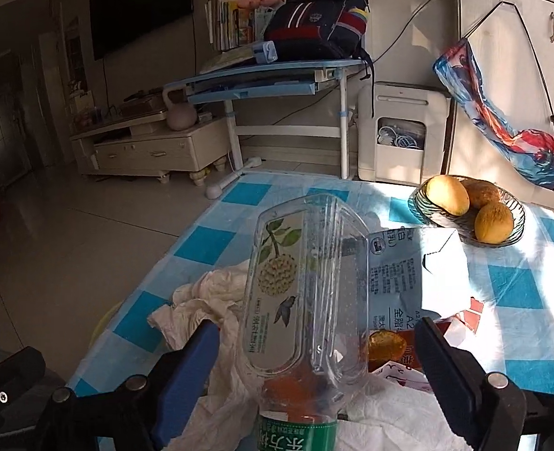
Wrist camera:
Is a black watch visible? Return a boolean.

False

Estimate the camera's range to the surface at (326, 53). Tell me briefly.

Roughly 805 mm from the viewpoint.

